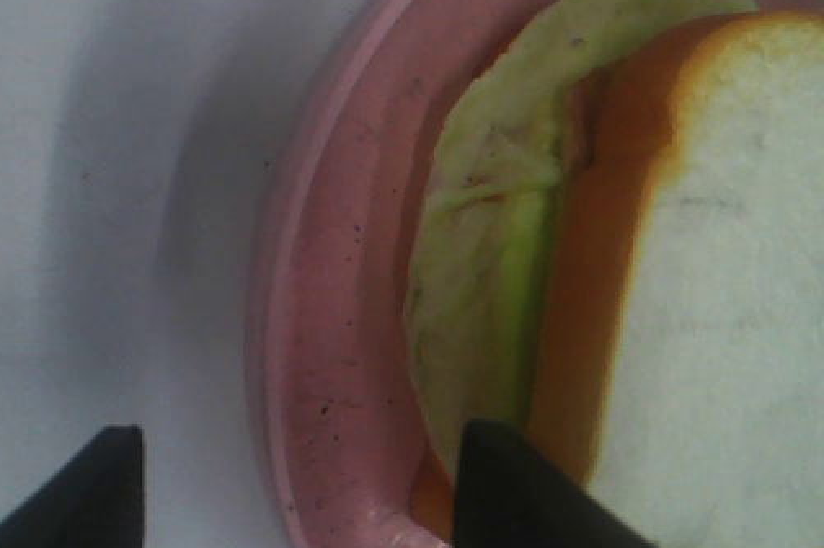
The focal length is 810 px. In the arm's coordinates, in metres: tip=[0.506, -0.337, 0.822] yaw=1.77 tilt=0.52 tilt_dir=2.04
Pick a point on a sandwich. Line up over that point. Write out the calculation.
Sandwich: pixel (643, 304)
Spot straight below the gripper: (153, 356)
Gap right in the image ≈ 0.082 m
Gap up in the image ≈ 0.015 m
Image right, in the arm's axes = (cos(yaw), sin(yaw)) = (cos(1.77), sin(1.77)) = (-0.198, 0.980)
Image up, in the arm's axes = (-sin(yaw), cos(yaw)) = (-0.980, -0.198)
Move = gap right × image right + gap up × image up = 0.082 × (-0.198, 0.980) + 0.015 × (-0.980, -0.198) = (-0.031, 0.077) m
New position = tip + move = (0.506, -0.337) + (-0.031, 0.077) = (0.475, -0.260) m
Length of the move = √((-0.031)² + 0.077²) = 0.083 m
Lined up before the move (within 0.02 m)? 0.083 ≥ 0.02, so no
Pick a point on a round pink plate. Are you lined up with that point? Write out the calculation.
Round pink plate: pixel (335, 320)
Spot straight below the gripper: (153, 356)
Gap right in the image ≈ 0.040 m
Gap up in the image ≈ 0.005 m
Image right, in the arm's axes = (cos(yaw), sin(yaw)) = (cos(1.77), sin(1.77)) = (-0.198, 0.980)
Image up, in the arm's axes = (-sin(yaw), cos(yaw)) = (-0.980, -0.198)
Move = gap right × image right + gap up × image up = 0.040 × (-0.198, 0.980) + 0.005 × (-0.980, -0.198) = (-0.013, 0.038) m
New position = tip + move = (0.506, -0.337) + (-0.013, 0.038) = (0.493, -0.299) m
Length of the move = √((-0.013)² + 0.038²) = 0.040 m
Lined up (within 0.02 m)? 0.040 ≥ 0.02, so no
